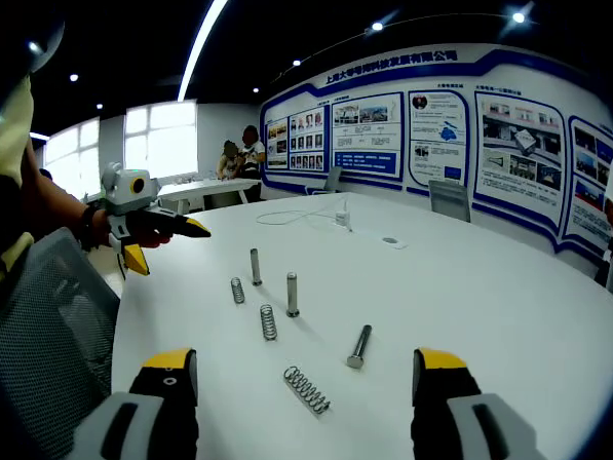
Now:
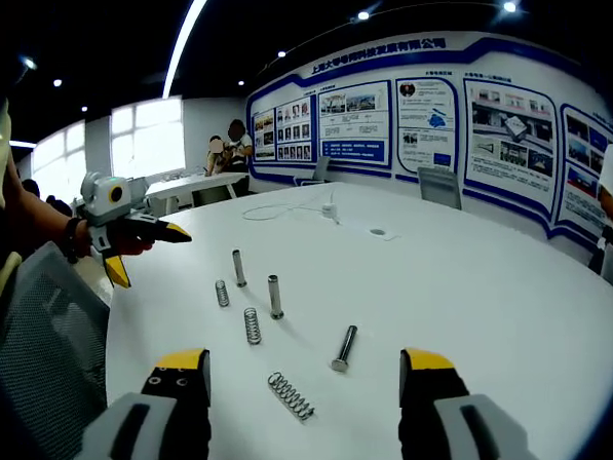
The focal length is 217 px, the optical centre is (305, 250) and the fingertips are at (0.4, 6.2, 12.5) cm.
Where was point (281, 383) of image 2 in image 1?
[297, 377]
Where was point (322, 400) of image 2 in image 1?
[337, 395]
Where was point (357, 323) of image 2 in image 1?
[371, 323]
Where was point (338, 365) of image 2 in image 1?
[353, 361]
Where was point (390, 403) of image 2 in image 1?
[403, 401]
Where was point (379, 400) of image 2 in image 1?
[391, 398]
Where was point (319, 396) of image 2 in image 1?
[334, 391]
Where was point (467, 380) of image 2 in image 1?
[477, 380]
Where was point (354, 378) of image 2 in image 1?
[368, 375]
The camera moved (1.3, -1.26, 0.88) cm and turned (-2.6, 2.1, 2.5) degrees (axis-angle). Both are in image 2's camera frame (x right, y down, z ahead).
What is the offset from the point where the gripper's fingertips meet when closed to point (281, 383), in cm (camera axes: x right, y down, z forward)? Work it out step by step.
Match in image 1: (297, 377)
Lens distortion: too large to triangulate
Depth by eye ≈ 17.4 cm
Right of the camera ≈ -2.2 cm
Down from the camera ≈ 12.4 cm
From the fingertips = (right, down, depth) - fingertips = (-2.2, 12.4, 17.4) - (0.4, 6.2, 12.5) = (-2.6, 6.2, 4.9) cm
Between the fingers? no
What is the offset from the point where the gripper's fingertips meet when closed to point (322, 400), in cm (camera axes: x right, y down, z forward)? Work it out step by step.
Match in image 1: (337, 395)
Lens distortion: too large to triangulate
Depth by eye ≈ 15.8 cm
Right of the camera ≈ 1.5 cm
Down from the camera ≈ 13.3 cm
From the fingertips = (right, down, depth) - fingertips = (1.5, 13.3, 15.8) - (0.4, 6.2, 12.5) = (1.1, 7.1, 3.3) cm
Between the fingers? no
